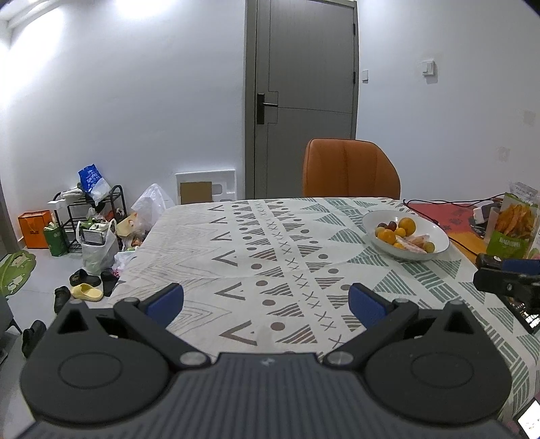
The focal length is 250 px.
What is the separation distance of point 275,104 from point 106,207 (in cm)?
150.6

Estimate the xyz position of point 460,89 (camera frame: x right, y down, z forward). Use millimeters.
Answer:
(881, -618, 760)

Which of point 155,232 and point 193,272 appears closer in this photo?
point 193,272

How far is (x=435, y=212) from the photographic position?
2.245 ft

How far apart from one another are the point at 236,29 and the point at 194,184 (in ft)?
3.999

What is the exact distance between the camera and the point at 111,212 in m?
1.656

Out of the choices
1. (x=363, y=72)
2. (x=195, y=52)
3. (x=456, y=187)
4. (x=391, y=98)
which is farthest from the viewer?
(x=363, y=72)

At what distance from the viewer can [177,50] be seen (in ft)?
4.573

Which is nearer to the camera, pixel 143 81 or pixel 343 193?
pixel 343 193

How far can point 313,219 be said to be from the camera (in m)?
0.583

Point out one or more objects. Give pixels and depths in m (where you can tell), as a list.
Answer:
- orange chair [350,169]: 1.007 m
- white bowl [435,233]: 0.475 m
- snack bag [512,226]
- patterned tablecloth [270,256]: 0.443 m

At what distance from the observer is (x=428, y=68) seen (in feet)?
2.955

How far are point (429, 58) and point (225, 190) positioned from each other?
5.388 ft

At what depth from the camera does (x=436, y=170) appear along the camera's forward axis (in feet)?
3.435

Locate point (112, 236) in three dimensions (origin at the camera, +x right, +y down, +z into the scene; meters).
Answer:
(-1.063, 0.073, 1.484)

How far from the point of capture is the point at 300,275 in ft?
1.312

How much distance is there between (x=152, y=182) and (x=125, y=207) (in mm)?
330

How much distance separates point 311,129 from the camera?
179.5 centimetres
